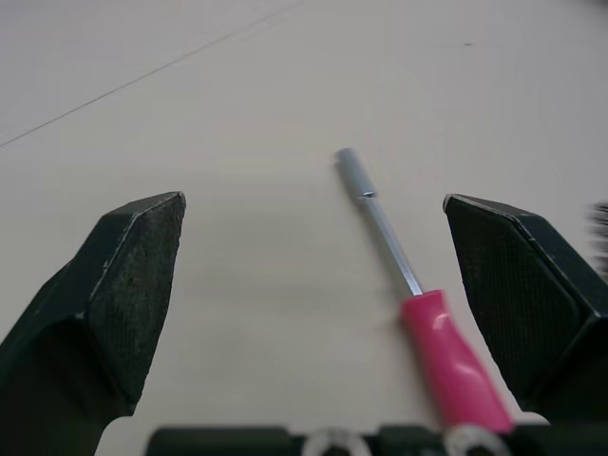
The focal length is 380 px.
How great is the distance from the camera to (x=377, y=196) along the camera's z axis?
0.652 feet

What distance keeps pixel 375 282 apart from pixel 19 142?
0.272 meters

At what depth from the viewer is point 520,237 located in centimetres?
6.7

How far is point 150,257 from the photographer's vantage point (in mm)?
75

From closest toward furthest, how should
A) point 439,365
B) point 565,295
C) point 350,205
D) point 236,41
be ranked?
point 565,295 → point 439,365 → point 350,205 → point 236,41

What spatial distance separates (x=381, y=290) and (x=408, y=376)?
3.8 cm

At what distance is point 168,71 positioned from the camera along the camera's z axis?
0.302 metres

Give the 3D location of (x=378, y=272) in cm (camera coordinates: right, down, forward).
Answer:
(3.5, 2.0, 17.3)

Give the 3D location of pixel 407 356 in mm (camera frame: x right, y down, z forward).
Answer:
(43, 53, 152)

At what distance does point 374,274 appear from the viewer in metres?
0.173

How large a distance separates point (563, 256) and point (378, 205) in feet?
0.436

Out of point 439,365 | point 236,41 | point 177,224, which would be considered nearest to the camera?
point 177,224

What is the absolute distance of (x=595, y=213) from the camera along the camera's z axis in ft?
0.595

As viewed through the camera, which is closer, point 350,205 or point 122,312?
point 122,312

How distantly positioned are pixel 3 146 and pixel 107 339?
11.31 inches

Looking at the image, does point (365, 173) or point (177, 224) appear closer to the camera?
point (177, 224)

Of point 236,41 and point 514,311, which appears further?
point 236,41

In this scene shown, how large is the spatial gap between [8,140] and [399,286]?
0.294 m

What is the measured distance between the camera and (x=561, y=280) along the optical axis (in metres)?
0.059

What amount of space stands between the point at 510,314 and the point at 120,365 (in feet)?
0.235

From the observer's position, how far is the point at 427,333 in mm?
146

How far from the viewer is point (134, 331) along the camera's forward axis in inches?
2.63

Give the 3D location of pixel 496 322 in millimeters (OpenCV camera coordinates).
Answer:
(39, 19, 75)
